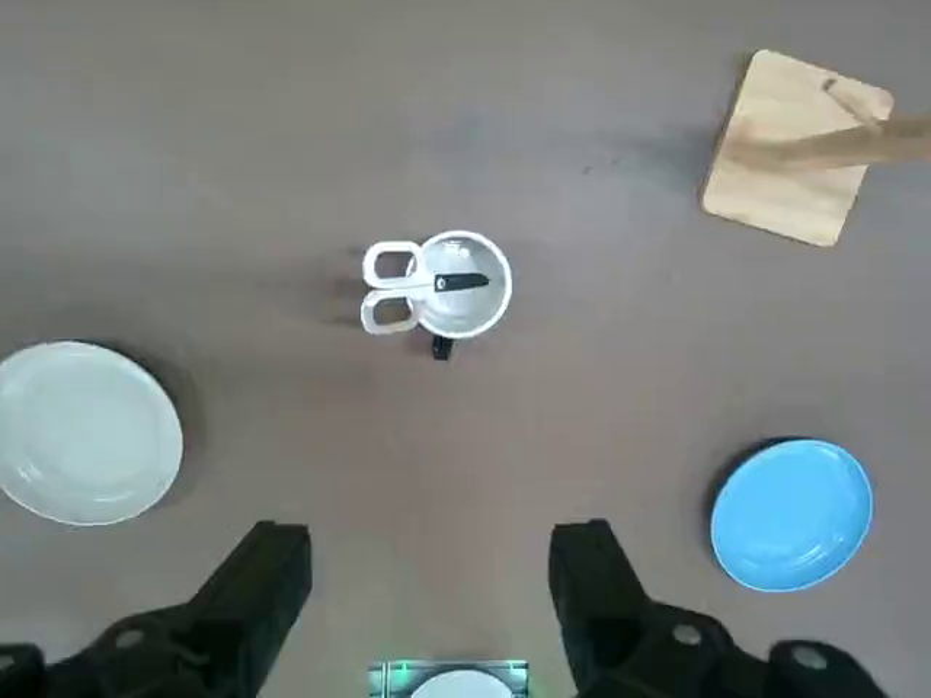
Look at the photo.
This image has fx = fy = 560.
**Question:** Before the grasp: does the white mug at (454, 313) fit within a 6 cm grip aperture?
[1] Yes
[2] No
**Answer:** 2

